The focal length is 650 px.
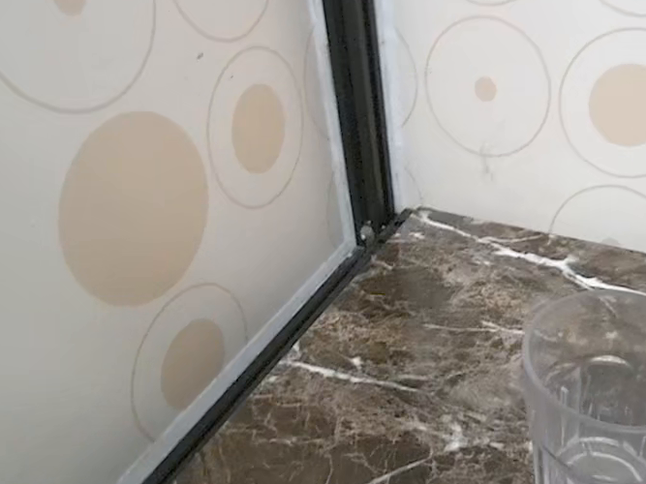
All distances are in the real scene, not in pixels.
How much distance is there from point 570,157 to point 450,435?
0.805 feet

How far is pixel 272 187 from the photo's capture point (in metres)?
0.504

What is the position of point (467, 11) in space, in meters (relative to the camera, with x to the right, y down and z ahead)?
(0.111, -0.161, 0.484)

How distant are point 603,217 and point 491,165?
0.331 feet

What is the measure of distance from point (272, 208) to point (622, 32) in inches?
10.96

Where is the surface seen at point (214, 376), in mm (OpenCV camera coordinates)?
(-71, 90, 483)

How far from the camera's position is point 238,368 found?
0.496 meters

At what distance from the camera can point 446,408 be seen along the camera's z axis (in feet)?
1.202

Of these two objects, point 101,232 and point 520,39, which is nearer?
point 101,232

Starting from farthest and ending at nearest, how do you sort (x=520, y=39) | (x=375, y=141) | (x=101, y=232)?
(x=375, y=141)
(x=520, y=39)
(x=101, y=232)

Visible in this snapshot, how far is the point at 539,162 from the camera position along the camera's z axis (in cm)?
50.4

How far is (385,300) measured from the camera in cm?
45.9

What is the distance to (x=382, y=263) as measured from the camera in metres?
0.495

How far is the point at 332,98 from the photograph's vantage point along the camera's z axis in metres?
0.545

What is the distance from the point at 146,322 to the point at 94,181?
8.9 centimetres

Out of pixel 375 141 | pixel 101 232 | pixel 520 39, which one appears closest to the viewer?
pixel 101 232

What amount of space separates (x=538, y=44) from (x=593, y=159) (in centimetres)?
9.2

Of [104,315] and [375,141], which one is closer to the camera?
[104,315]

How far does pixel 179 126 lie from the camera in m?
0.421

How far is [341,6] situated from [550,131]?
0.182m

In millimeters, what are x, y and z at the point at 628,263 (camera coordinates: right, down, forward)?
(226, 15, 447)

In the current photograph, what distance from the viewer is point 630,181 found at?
1.537 feet
